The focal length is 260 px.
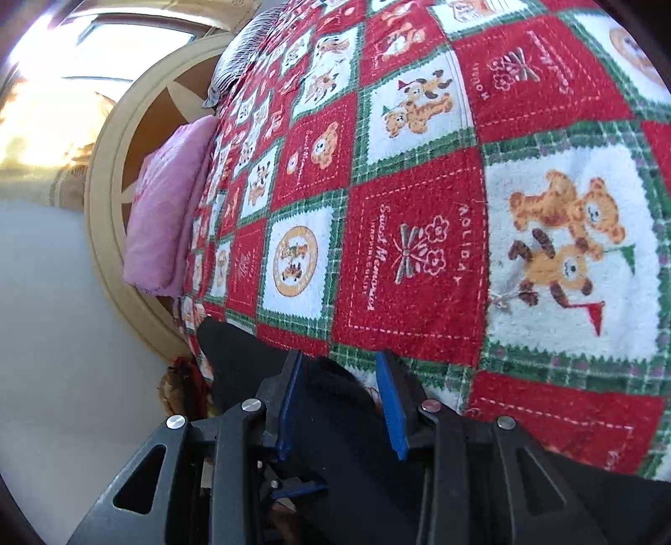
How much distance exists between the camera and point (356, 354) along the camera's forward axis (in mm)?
135

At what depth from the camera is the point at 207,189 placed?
545mm

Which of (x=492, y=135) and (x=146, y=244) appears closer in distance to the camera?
(x=492, y=135)

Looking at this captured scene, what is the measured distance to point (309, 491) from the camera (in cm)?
14.8

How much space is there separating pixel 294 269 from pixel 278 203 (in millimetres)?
70

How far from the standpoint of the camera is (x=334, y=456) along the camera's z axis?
124 mm

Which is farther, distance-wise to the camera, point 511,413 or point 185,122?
point 185,122

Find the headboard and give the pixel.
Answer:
[109,217]

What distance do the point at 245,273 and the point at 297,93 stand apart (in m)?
0.218

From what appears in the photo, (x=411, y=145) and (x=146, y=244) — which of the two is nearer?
(x=411, y=145)

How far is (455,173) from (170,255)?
28.03 inches

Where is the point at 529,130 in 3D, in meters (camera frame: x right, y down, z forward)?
(0.081, -0.067, 0.071)

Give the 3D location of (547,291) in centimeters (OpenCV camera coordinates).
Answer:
(7.3, 0.1, 6.8)

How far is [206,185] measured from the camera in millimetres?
575

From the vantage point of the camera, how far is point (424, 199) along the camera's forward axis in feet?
0.373

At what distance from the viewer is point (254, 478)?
0.054 meters

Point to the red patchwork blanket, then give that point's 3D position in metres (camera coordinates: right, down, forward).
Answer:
(418, 250), at (0.037, -0.017, 0.114)

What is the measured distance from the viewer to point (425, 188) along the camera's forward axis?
0.372 feet

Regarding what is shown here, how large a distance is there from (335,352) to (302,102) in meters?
0.245
